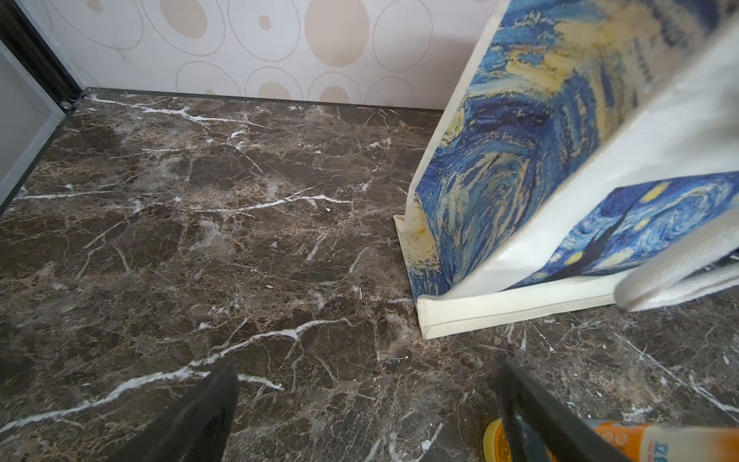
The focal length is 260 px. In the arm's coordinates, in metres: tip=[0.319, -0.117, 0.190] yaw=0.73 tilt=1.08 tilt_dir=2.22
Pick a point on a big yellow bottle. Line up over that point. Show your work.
Big yellow bottle: pixel (647, 443)
Going straight down, the gripper lands at: (338, 404)
Gap right in the picture ≈ 0.143 m
Gap up in the picture ≈ -0.022 m
Picture right, in the arm's axes = (cos(yaw), sin(yaw)) = (cos(0.73), sin(0.73)) = (0.745, 0.667)
Picture up, in the arm's axes = (-sin(yaw), cos(yaw)) = (-0.667, 0.745)
Move = gap right · picture right + gap up · picture up = 0.143 · (0.745, 0.667) + (-0.022) · (-0.667, 0.745) = (0.121, 0.079) m
New position = tip + move = (0.319, -0.117) + (0.121, 0.079) = (0.440, -0.038) m
Length of the move = √(0.121² + 0.079²) = 0.145 m
Lined up before the move (within 0.02 m)? 0.145 ≥ 0.02, so no
